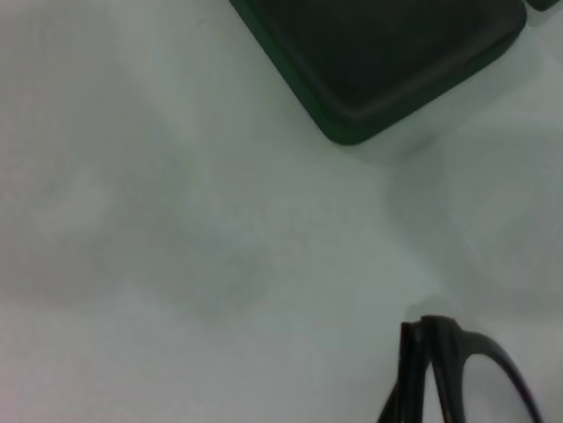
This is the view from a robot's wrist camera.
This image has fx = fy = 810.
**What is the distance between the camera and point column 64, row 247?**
0.224m

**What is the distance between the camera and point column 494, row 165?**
0.235m

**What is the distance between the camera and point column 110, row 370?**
0.217m

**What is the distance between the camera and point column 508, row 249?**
0.229m

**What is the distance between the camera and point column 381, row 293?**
0.225m

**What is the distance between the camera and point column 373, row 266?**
0.226m

